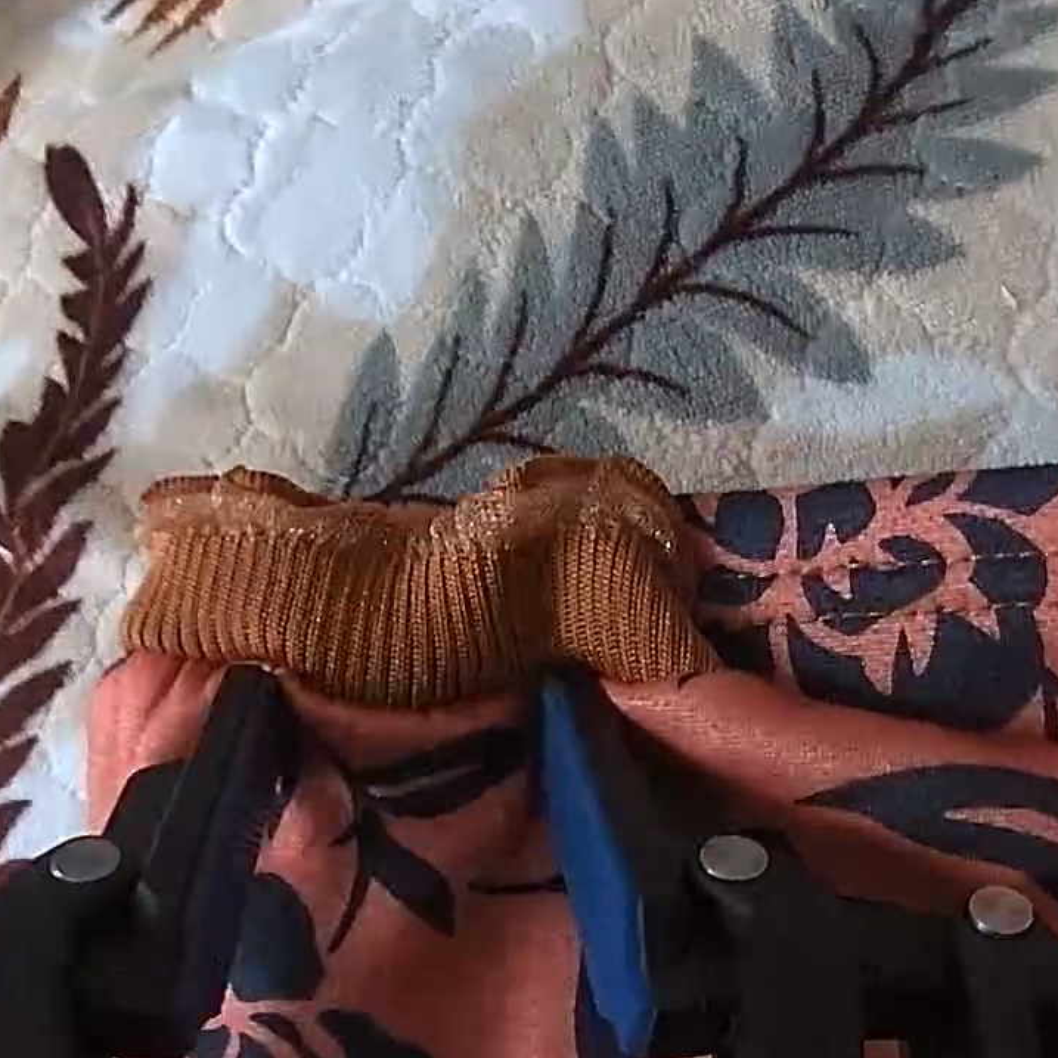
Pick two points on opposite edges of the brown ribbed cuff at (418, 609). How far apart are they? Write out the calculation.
True size ≈ 2.7 cm
Opposite edges: (414, 502), (423, 710)
Size in the image = sqrt((423 - 414)^2 + (710 - 502)^2) = 208 px
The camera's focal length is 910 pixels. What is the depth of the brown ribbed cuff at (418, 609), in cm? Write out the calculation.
Depth = focal length * true size / size in the image = 910 * 2.7 / 208 = 11.8 cm
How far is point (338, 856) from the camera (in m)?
0.107
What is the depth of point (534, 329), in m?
0.154
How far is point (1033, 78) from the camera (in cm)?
12.2
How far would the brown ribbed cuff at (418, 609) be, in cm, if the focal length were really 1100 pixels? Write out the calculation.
Depth = focal length * true size / size in the image = 1100 * 2.7 / 208 = 14.3 cm
